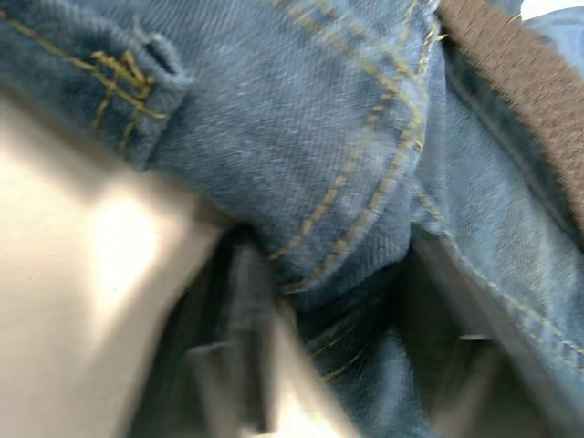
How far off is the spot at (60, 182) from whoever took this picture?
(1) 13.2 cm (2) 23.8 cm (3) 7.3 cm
3
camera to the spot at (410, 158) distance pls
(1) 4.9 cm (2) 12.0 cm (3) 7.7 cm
3
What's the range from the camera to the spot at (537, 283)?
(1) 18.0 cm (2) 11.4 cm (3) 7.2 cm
2
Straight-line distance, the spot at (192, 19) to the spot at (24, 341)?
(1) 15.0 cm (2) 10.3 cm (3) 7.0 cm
3
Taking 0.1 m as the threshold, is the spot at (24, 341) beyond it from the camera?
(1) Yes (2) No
2
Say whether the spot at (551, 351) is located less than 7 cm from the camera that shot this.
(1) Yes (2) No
2
